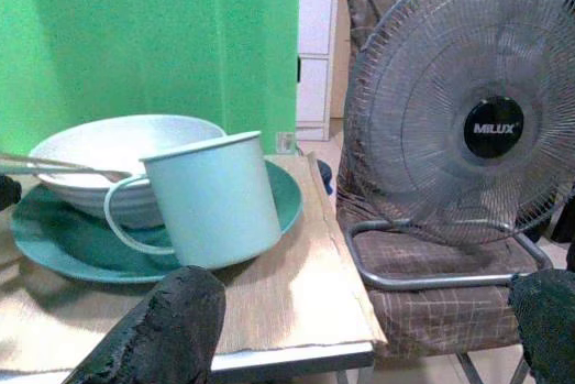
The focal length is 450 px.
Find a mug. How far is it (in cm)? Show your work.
Location: (210, 184)
Edge pixels: (109, 226), (271, 191)
Apparent size = sqrt((271 - 109)^2 + (226 - 191)^2) = 166 px
Real size ≈ 10.6 cm
Distance from the camera = focal length * real size / apparent size = 450 * 10.6 / 166 = 28.7 cm
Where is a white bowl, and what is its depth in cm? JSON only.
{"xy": [104, 144], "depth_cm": 42.0}
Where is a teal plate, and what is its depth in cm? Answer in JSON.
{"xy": [73, 243], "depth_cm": 34.6}
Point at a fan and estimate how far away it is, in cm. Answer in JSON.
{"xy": [484, 101], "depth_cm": 64.8}
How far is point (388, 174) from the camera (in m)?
0.704
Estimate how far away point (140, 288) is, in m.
0.325
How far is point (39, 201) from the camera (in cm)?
36.4
